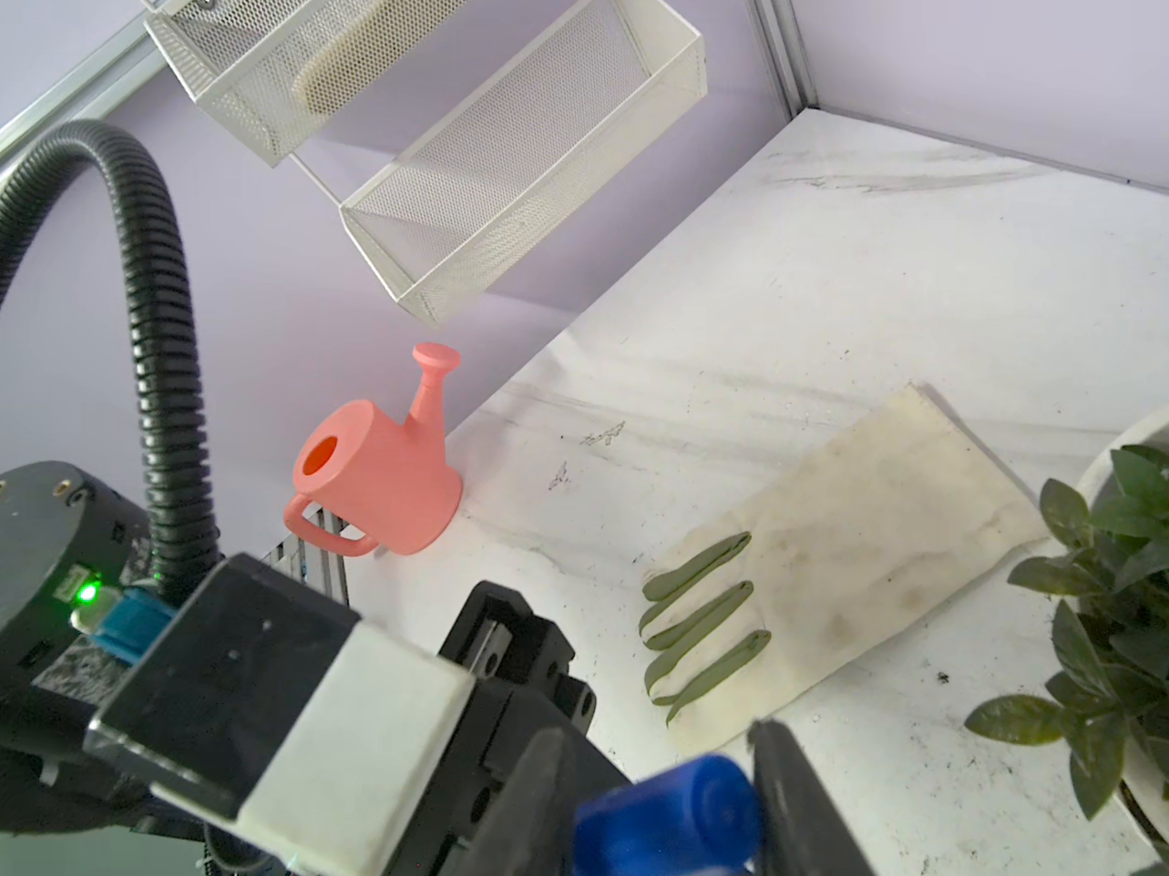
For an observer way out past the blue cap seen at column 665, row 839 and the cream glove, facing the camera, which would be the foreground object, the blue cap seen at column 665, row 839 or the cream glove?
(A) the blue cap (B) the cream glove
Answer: B
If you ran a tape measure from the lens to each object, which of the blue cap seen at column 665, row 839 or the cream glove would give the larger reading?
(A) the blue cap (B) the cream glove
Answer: B
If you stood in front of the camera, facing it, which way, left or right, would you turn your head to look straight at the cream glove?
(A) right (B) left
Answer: B
